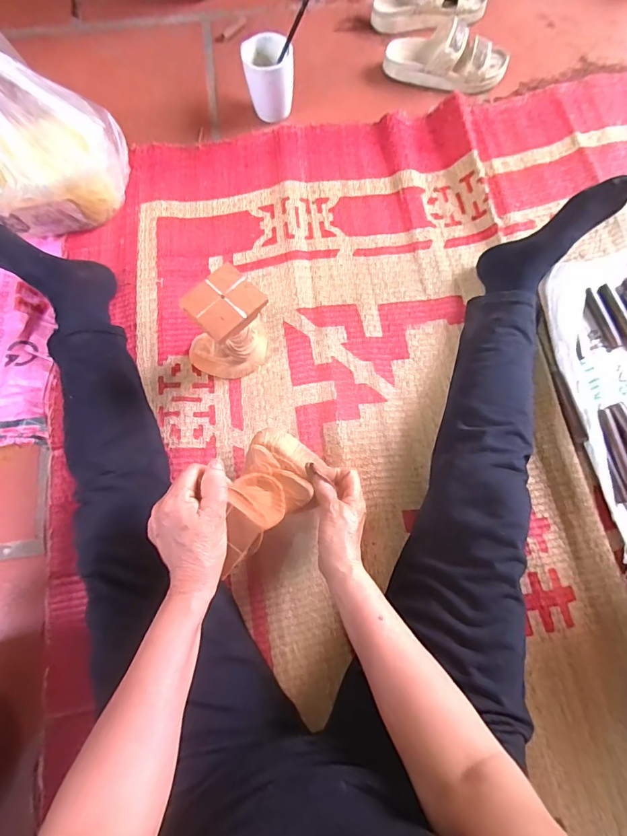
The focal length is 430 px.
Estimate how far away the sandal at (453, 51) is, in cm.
78.0
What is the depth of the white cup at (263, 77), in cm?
74.7
